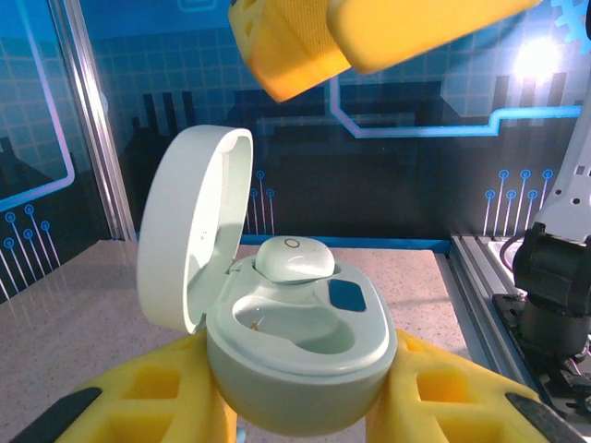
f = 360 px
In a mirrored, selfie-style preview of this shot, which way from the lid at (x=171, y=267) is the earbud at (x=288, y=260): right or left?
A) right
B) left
B)
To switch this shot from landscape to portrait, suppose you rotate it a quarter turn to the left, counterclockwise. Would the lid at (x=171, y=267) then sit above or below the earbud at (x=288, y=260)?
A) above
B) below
B)
